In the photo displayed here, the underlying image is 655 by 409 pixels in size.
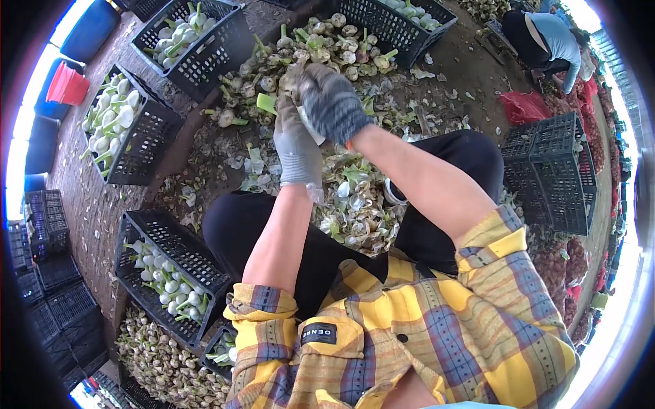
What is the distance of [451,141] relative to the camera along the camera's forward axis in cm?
28.1

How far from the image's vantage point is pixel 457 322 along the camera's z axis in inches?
6.12

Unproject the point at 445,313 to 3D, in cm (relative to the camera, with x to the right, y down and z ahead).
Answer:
(12.3, 11.9, 17.6)

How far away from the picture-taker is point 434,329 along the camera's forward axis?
17.4 cm

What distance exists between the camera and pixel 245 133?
2.261 feet

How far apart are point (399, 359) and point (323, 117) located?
0.28 metres

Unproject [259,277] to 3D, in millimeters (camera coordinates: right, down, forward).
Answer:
(-92, 99, 254)

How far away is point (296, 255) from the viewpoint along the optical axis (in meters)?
0.29

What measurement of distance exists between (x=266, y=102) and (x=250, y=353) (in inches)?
12.33

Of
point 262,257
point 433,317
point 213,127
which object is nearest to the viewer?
point 433,317

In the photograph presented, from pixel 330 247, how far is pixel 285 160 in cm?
19.6

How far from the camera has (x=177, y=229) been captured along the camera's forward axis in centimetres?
64.7

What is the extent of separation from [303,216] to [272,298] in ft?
0.39

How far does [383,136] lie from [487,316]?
224mm

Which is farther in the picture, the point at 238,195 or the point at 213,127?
the point at 213,127

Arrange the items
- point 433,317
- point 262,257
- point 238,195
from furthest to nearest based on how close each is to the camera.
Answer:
point 238,195 > point 262,257 > point 433,317

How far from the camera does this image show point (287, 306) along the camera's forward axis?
0.26 meters

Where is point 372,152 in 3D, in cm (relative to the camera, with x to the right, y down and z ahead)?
(4.9, -5.7, 23.3)

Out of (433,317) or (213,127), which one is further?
(213,127)

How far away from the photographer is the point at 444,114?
28.51 inches

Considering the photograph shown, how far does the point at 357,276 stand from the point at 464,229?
0.21 m

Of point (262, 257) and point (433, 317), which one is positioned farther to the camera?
point (262, 257)

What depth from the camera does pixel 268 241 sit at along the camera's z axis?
0.27 metres
